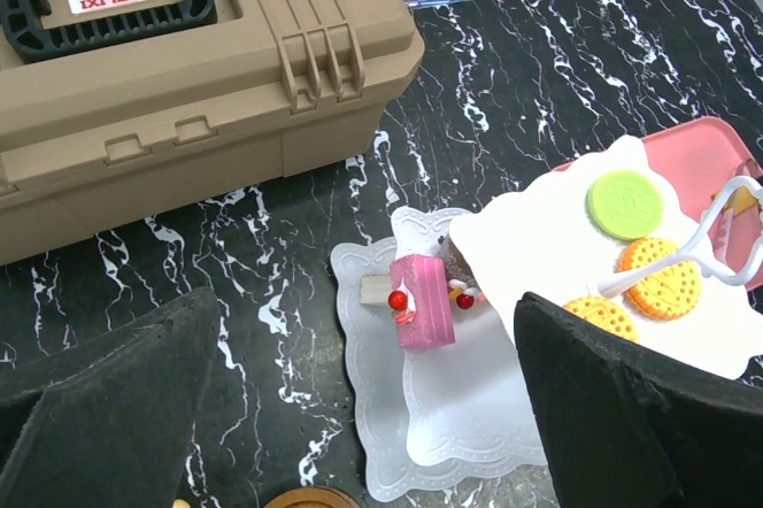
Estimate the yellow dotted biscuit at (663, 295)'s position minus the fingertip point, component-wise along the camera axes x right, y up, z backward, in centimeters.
(16.4, -1.5, -12.5)
